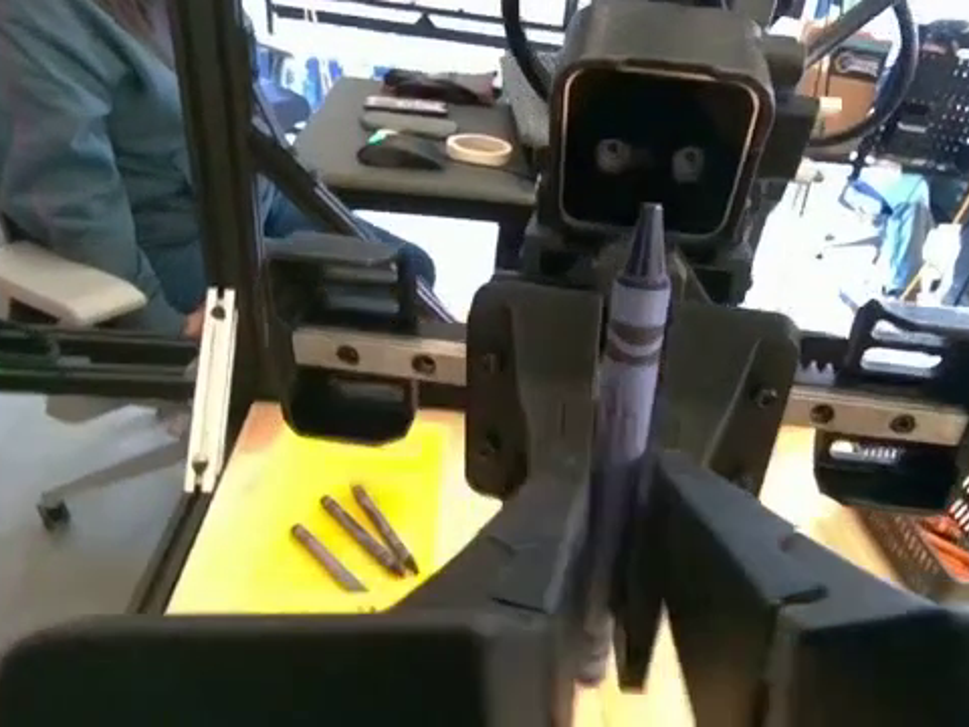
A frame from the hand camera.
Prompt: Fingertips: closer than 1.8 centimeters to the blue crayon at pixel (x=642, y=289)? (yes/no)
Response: no

